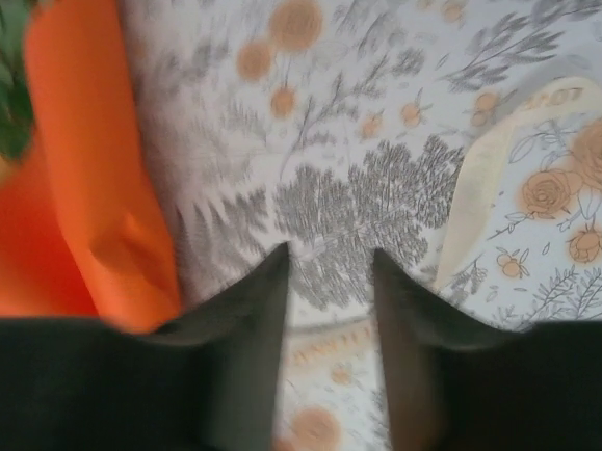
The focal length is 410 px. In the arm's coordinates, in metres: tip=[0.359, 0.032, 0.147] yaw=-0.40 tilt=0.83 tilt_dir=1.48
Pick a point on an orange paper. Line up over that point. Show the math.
Orange paper: pixel (86, 249)
Going straight down, the gripper lands at: (397, 214)
Offset right in the image ~ -0.187 m
Offset up in the image ~ -0.024 m
Image right, in the arm's axes = (cos(yaw), sin(yaw)) = (cos(-0.40), sin(-0.40)) = (0.921, -0.389)
Image up, in the arm's axes = (-sin(yaw), cos(yaw)) = (0.389, 0.921)
Move = offset right * image right + offset up * image up = -0.187 * (0.921, -0.389) + (-0.024) * (0.389, 0.921) = (-0.182, 0.051) m
New position = tip + move = (0.359, 0.032) + (-0.182, 0.051) = (0.177, 0.083) m
Distance to move = sqrt((-0.182)**2 + 0.051**2) = 0.189 m
Lined up before the move (within 0.02 m)? 0.189 >= 0.02, so no
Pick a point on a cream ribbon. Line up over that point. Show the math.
Cream ribbon: pixel (483, 164)
Going straight down, the gripper lands at: (397, 214)
Offset right in the image ~ 0.055 m
Offset up in the image ~ 0.034 m
Image right, in the arm's axes = (cos(yaw), sin(yaw)) = (cos(-0.40), sin(-0.40)) = (0.921, -0.389)
Image up, in the arm's axes = (-sin(yaw), cos(yaw)) = (0.389, 0.921)
Move = offset right * image right + offset up * image up = 0.055 * (0.921, -0.389) + 0.034 * (0.389, 0.921) = (0.064, 0.010) m
New position = tip + move = (0.359, 0.032) + (0.064, 0.010) = (0.423, 0.042) m
Distance to move = sqrt(0.064**2 + 0.010**2) = 0.065 m
Lined up before the move (within 0.02 m)? 0.065 >= 0.02, so no
